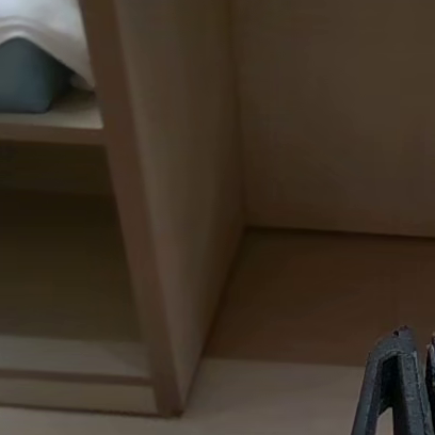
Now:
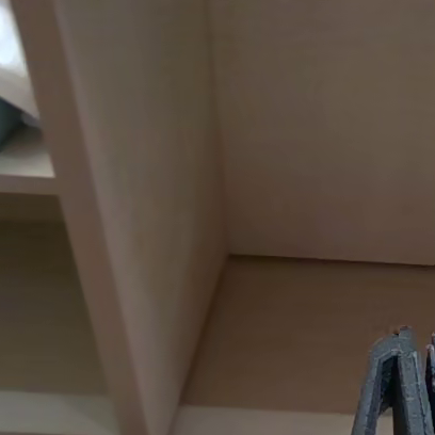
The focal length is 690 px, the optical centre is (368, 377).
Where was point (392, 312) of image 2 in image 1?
[399, 279]
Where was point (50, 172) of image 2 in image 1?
[100, 124]
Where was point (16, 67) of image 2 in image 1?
[71, 33]
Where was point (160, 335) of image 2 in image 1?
[187, 286]
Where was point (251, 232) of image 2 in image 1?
[267, 205]
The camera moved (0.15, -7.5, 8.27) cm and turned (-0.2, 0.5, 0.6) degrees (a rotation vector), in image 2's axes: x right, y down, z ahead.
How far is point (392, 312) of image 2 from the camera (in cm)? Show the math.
In image 1: (399, 279)
Lens distortion: small
Corrected for the turn = (399, 279) rotated by (0.2, -0.5, -0.6) degrees = (392, 276)
Parallax in y = 276 − 312 = -36 px
Pixels from centre = 276 − 377 = -101 px
Depth = (focal length × move down − pixels from centre × move ahead) / parallax = (690 × (-7.5) − (-101) × 8.27) / (-36) = (-5175 − (-835.27)) / (-36) = -4339.73 / (-36) = 120.5 cm
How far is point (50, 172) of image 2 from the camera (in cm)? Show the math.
In image 1: (100, 124)
Lens distortion: small
Corrected for the turn = (100, 124) rotated by (0.2, -0.5, -0.6) degrees = (90, 123)
Parallax in y = 123 − 172 = -49 px
Pixels from centre = 123 − 377 = -254 px
Depth = (focal length × move down − pixels from centre × move ahead) / parallax = (690 × (-7.5) − (-254) × 8.27) / (-49) = (-5175 − (-2100.58)) / (-49) = -3074.42 / (-49) = 62.7 cm
